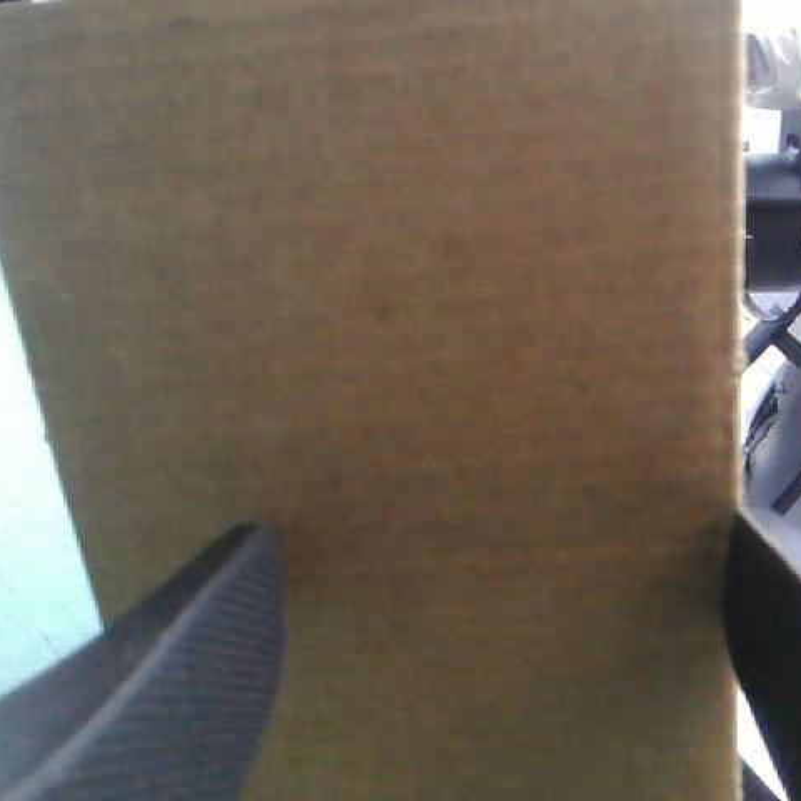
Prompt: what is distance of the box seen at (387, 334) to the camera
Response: I'd estimate 10.9 centimetres.

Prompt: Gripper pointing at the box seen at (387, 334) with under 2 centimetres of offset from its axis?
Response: No

